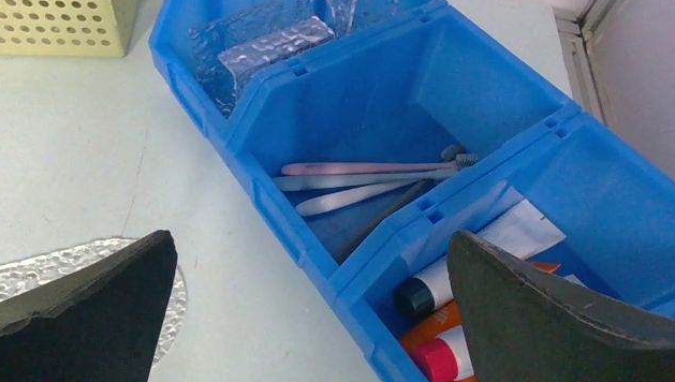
1. How far from the camera would you say point <215, 323> is (centimeters)? Roughly is fine.
35 centimeters.
2. Check which of point <31, 1> and the blue bin at <282, 99> is farther from the camera.
Point <31, 1>.
3. Point <62, 156>: more than 20 centimeters from the lens or not? Answer yes or no.
Yes.
4. How far away does point <257, 311> sit from the point where this was shot (centimeters)? Roughly is fine.
36 centimeters.
5. What's the depth to point <660, 196> (centimeters)? Roughly is fine.
34 centimeters.
6. Find the distance between point <354, 243> and the camera. [centimeters] Roughly is fine.
39 centimeters.
7. distance camera point <220, 284>
[centimeters] Roughly is fine.
37 centimeters.
8. For the log: distance between the blue bin at <282, 99> and point <62, 156> (centimeters)? Roughly is fine.
22 centimeters.
